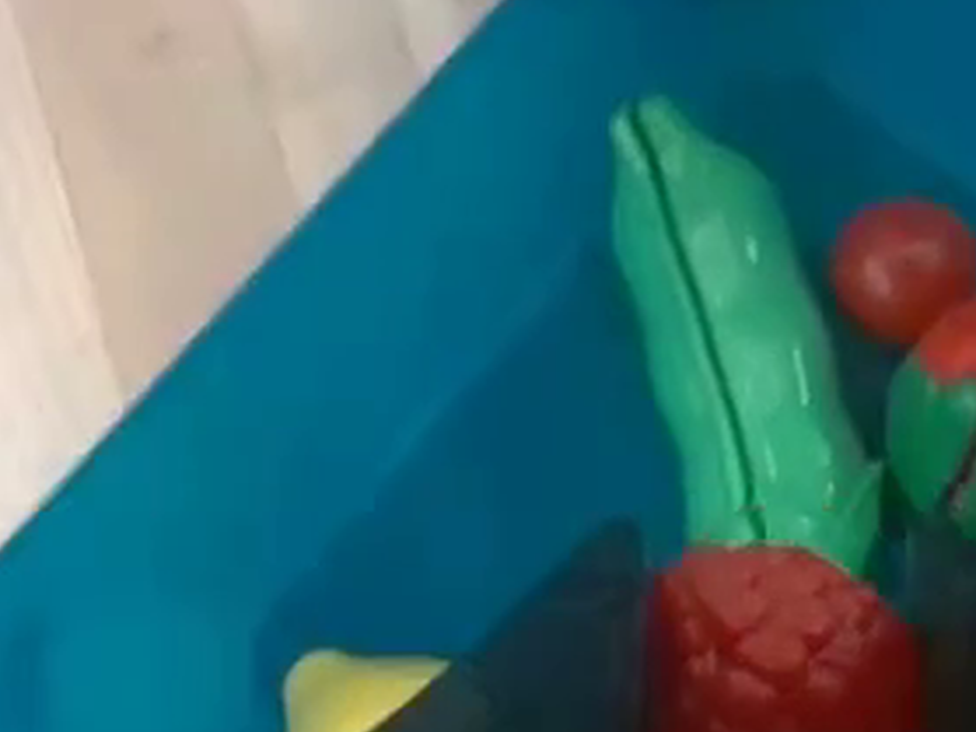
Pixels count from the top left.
Question: To push the green cucumber off the farther of the photo's left and right edges, which side of it do I poke, left or right?
A: left
B: right
Answer: B

Question: Would moving the small red tomato at [904, 271] a bit to the right, as the camera sees it, bring it sideways closer to the green cucumber?
A: no
B: yes
Answer: A

Question: Looking at a transparency of this image from its reverse side, is the small red tomato at [904, 271] to the left or right?
A: right
B: left
Answer: B

Question: If the robot shifts sideways to the camera's left, does it go toward or away from the red raspberry?
A: toward
B: away from
Answer: B

Question: If the red raspberry were shoved to the right across the picture, would it head toward the edge or the middle?
A: the edge
B: the middle
Answer: A

Question: Assuming identical actual sizes, which would cover fewer pixels: the small red tomato at [904, 271] or the red raspberry?
A: the red raspberry
B: the small red tomato
Answer: B

